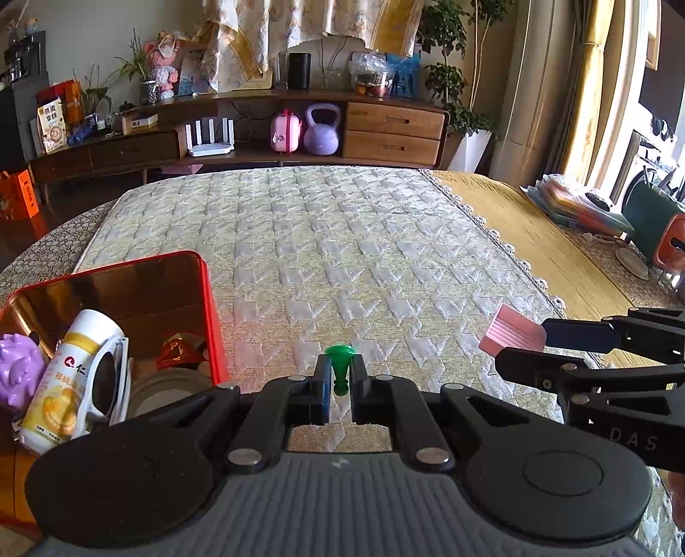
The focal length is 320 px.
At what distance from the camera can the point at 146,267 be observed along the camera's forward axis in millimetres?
201

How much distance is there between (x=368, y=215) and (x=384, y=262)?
0.098 m

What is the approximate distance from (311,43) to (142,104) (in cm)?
97.1

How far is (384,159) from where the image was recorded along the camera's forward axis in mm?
1524

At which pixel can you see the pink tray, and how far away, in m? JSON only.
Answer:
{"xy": [511, 328], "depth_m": 0.175}

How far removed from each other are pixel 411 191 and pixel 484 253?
168mm

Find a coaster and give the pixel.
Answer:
(631, 259)

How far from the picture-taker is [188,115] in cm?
139.1

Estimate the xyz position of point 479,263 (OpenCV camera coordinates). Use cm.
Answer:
(15.9, -2.5, 33.8)

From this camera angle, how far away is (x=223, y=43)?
119.1 cm

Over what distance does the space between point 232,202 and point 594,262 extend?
21.27 inches

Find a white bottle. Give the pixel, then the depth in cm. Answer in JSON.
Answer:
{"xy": [71, 376], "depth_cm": 13.3}

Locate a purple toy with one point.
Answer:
(19,370)

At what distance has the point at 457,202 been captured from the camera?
457mm

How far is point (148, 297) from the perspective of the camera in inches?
8.49

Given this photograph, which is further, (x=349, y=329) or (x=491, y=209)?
(x=491, y=209)

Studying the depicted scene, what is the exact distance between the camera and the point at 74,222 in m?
0.356

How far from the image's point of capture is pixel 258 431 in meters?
0.068

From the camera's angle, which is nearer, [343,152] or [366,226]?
[366,226]

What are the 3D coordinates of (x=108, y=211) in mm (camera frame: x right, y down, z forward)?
(-347, -111, 382)

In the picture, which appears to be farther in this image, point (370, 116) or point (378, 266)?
point (370, 116)

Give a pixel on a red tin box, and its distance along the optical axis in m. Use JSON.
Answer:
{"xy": [205, 294], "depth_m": 0.178}
